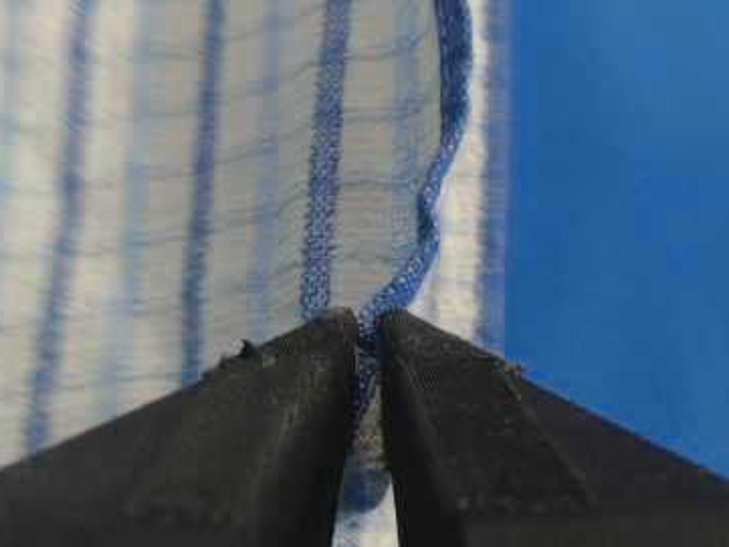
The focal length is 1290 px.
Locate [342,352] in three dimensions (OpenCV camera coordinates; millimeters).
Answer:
(-2, 9, 143)

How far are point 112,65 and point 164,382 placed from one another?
0.074 metres

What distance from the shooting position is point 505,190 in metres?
0.294

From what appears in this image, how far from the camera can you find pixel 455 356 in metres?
0.139

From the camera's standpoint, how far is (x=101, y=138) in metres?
0.266

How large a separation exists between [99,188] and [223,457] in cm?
16.4

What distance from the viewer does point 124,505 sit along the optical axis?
93 mm

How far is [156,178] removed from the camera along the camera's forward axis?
0.861ft

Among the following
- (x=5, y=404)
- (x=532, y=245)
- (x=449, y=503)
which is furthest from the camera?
(x=532, y=245)

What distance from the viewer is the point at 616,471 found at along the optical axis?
101 mm

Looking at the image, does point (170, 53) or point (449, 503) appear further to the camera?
point (170, 53)

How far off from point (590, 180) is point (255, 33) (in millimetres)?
87

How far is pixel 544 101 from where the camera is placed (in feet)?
1.011

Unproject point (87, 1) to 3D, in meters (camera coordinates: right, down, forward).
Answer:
(-0.060, -0.059, 0.278)

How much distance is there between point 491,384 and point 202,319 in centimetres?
12.7

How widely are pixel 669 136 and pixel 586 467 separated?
8.96 inches

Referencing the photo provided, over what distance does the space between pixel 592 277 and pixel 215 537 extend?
0.704 feet

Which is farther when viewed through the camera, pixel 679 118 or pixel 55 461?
pixel 679 118

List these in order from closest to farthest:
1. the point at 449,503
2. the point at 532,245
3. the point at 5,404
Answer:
the point at 449,503, the point at 5,404, the point at 532,245

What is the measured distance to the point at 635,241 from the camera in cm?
30.1

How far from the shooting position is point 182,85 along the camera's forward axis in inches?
10.68

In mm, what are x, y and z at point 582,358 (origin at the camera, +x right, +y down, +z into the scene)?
(48, 19, 284)
